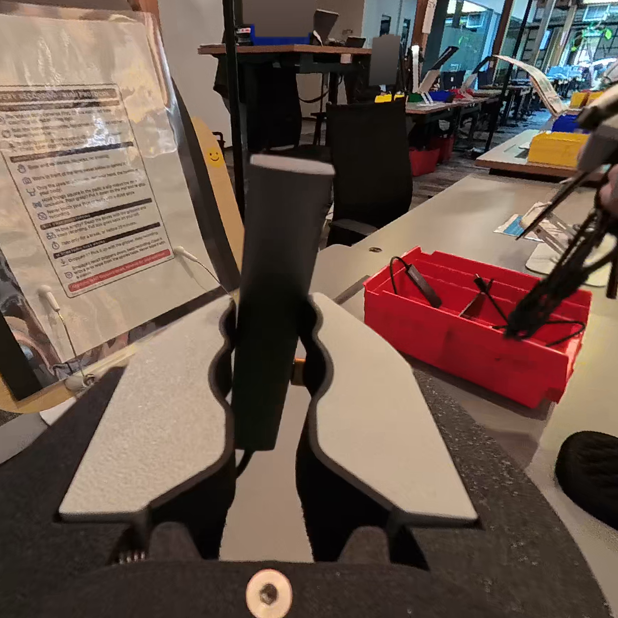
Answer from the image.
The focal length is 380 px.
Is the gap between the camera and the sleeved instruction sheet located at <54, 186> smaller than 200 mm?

No.

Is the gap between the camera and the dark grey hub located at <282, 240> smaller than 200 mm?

Yes.

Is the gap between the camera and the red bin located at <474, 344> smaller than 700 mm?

Yes.

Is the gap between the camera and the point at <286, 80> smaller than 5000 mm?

Yes.

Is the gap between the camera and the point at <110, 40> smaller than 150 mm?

No.

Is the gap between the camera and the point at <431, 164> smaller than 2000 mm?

No.

